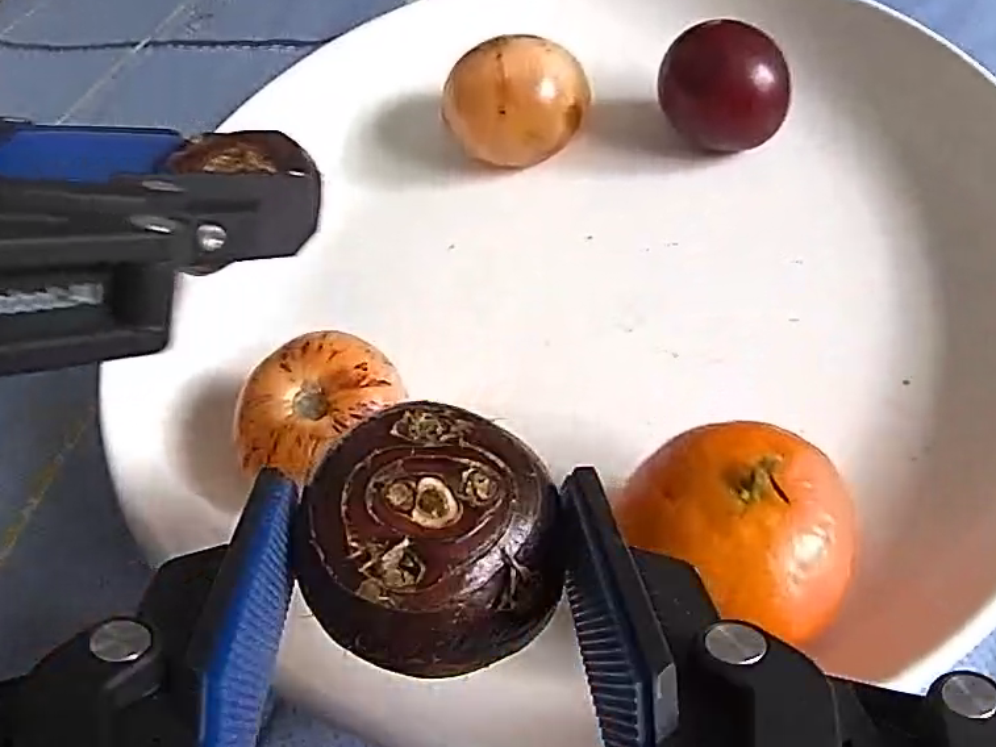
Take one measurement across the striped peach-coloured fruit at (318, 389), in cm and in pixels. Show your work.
True size: about 3.8 cm
Edges: (238, 458), (371, 346)
Apparent size = sqrt((371 - 238)^2 + (458 - 346)^2) = 174 px
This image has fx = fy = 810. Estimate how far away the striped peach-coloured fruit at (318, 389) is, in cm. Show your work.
Depth = focal length * true size / apparent size = 810 * 3.8 / 174 = 17.7 cm
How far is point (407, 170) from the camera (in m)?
0.263
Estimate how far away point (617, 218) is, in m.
0.227
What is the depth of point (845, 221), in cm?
20.4
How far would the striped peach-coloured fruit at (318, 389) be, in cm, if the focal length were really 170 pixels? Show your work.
Depth = focal length * true size / apparent size = 170 * 3.8 / 174 = 3.7 cm
